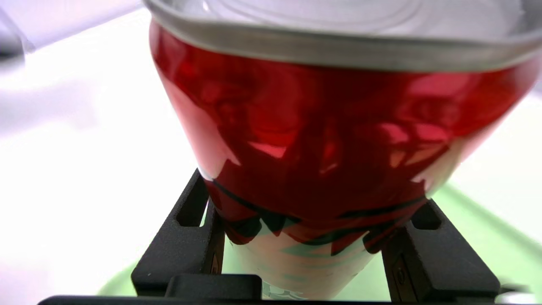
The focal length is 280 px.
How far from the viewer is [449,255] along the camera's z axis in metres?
0.065

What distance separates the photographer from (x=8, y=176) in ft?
0.932

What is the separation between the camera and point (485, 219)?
208 mm

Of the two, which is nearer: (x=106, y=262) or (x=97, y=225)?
(x=106, y=262)

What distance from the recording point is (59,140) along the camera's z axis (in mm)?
311

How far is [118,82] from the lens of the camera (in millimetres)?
370

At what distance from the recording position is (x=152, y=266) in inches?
2.42

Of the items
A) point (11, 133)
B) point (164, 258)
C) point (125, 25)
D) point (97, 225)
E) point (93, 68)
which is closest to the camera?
point (164, 258)

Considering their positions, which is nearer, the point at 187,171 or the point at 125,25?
the point at 187,171

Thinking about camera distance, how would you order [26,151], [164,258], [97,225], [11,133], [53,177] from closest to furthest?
[164,258] → [97,225] → [53,177] → [26,151] → [11,133]

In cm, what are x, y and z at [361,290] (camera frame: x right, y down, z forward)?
(6.2, 9.5, 19.0)

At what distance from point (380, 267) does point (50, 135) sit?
37.3 centimetres

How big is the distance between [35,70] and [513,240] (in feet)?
1.978

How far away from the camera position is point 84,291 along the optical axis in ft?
0.679

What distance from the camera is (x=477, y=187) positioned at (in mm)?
233

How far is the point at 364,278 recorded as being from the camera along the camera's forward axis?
19.4 centimetres

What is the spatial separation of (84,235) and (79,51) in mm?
338

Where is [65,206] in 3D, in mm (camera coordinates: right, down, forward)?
(-195, 49, 255)

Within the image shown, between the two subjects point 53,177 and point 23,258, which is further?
point 53,177

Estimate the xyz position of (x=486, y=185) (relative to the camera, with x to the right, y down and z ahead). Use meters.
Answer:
(0.183, 0.027, 0.233)

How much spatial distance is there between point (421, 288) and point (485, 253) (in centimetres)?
18.6

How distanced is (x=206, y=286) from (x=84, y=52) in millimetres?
505

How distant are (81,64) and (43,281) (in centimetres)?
32.3
